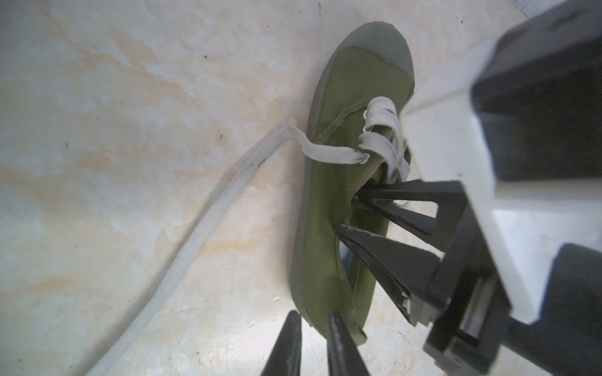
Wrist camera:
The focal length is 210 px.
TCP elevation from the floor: 3.6 inches
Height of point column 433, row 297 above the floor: 4.8 inches
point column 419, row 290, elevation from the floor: 4.6 inches
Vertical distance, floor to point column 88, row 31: 0.0 inches
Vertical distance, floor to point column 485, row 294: 5.2 inches
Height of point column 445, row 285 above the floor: 4.9 inches
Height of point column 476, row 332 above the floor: 5.3 inches
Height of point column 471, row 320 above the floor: 5.2 inches
